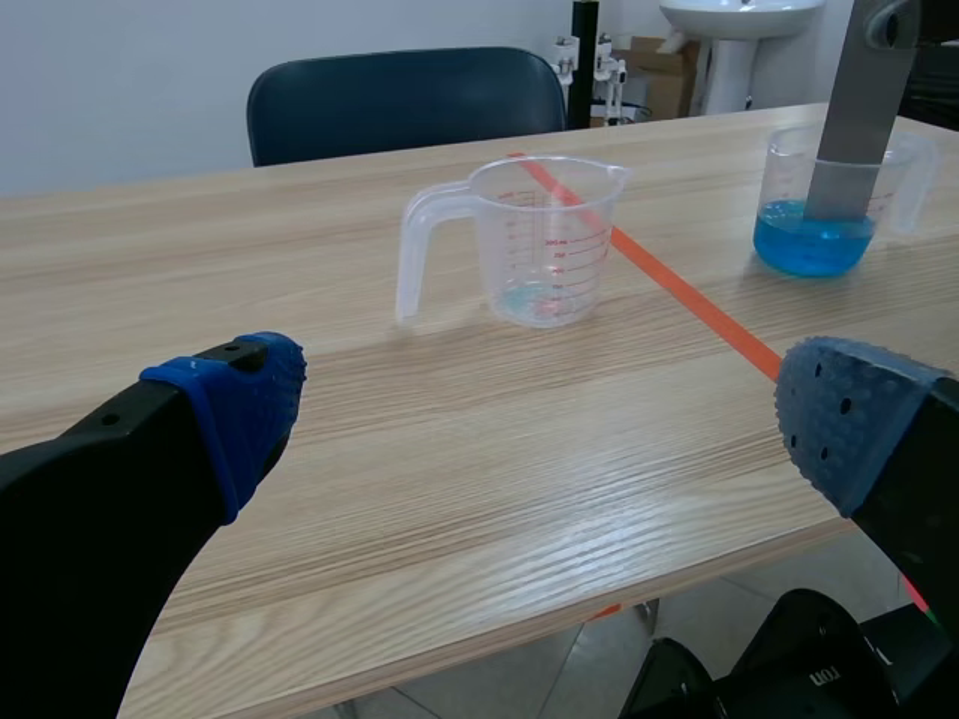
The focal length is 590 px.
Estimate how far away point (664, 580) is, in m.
0.23
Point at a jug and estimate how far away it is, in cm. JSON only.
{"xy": [541, 210], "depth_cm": 31.6}
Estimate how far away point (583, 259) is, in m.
0.35
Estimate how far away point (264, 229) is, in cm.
50.9
